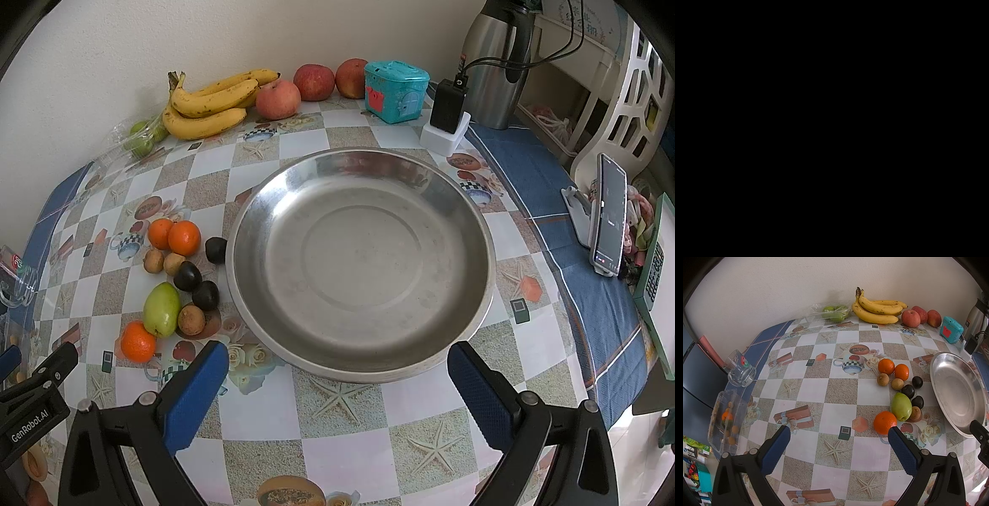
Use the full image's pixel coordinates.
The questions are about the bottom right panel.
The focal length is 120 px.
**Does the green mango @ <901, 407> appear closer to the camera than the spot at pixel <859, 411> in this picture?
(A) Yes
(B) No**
A

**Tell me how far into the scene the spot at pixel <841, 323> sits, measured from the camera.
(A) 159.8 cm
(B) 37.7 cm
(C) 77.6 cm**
B

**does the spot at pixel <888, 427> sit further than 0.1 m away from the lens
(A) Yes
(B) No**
A

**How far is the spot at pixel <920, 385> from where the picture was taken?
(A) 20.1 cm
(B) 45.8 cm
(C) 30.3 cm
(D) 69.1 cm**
A

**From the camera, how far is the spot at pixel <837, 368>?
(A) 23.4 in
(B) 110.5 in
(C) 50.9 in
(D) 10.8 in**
D

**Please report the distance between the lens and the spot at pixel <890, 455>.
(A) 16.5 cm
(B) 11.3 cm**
A

